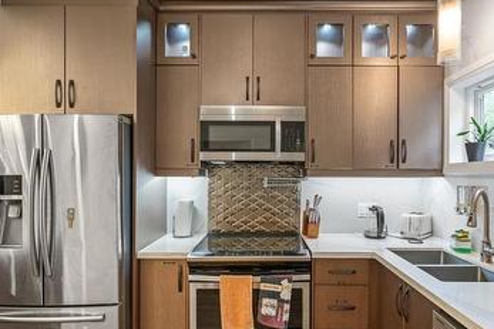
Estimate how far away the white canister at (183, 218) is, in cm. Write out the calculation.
Endpoints: (185, 199), (182, 237)
Physical size ~ 28.8 cm
Size in the image = sqrt((185 - 182)**2 + (237 - 199)**2) = 38 px
Focal length ~ 380 px
Distance from the camera = focal length * physical size / size in the image = 380 * 28.8 / 38 = 288.0 cm
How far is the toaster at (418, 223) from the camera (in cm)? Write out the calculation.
Endpoints: (400, 225), (432, 225)
Physical size ~ 23.7 cm
Size in the image = 432 - 400 = 32 px
Distance from the camera = focal length * physical size / size in the image = 380 * 23.7 / 32 = 281.4 cm
